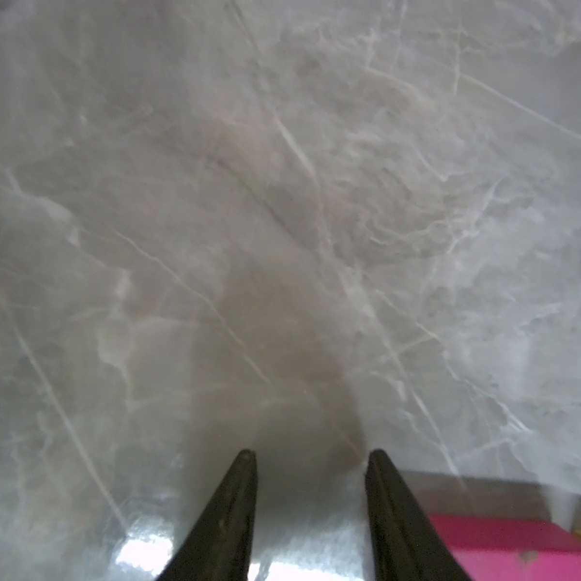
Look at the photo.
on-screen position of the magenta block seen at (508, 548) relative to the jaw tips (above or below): below
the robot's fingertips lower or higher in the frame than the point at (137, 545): higher
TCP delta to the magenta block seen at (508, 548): 6 cm to the right, then 2 cm down, then 1 cm back
